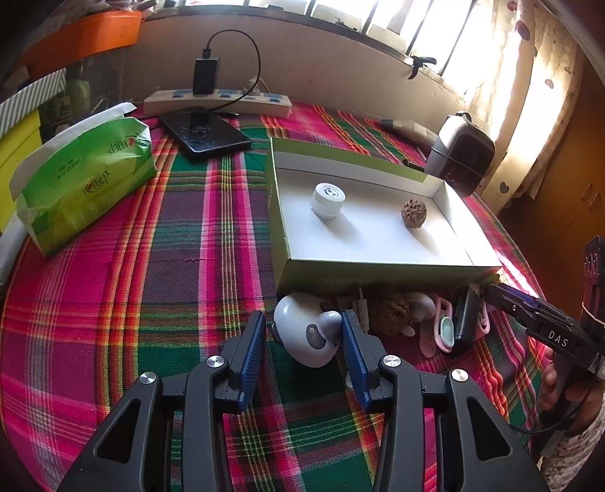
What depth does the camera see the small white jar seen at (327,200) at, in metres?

0.184 m

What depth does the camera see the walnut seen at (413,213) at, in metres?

0.213 m

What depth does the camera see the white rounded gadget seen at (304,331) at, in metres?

0.108 m

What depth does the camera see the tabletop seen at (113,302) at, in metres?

0.106 m

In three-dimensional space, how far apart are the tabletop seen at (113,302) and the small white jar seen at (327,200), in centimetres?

17.3 cm

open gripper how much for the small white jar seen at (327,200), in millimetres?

26 mm

